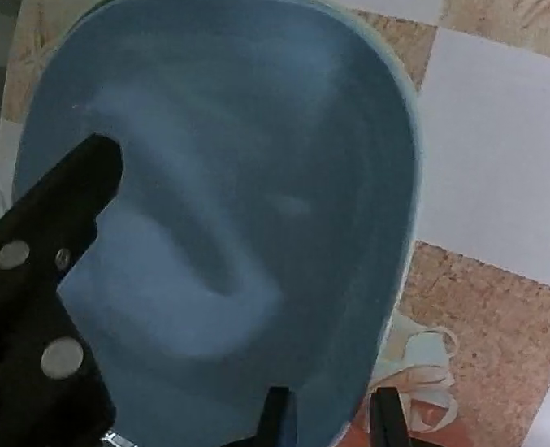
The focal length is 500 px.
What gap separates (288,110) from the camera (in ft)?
0.505

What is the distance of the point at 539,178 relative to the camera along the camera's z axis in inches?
5.06

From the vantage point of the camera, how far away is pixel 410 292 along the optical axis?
0.151 m

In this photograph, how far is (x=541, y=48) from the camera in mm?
123

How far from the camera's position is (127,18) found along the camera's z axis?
169 millimetres

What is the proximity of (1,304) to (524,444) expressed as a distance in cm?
15.7

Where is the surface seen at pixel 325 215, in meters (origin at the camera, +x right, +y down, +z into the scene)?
(0.015, -0.002, 0.151)

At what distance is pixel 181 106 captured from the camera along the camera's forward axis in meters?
0.173

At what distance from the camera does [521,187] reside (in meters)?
0.131

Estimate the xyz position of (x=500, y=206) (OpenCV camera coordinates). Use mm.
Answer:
(66, -6, 135)

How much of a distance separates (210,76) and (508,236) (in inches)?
4.37

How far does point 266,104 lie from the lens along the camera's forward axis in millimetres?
157

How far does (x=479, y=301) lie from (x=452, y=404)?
37 millimetres

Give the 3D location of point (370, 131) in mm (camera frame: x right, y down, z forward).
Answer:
(27, -27, 142)

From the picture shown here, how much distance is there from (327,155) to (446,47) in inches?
1.93

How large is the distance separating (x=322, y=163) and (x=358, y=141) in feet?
0.044

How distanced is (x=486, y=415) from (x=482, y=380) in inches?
0.52

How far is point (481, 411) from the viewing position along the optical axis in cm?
14.5
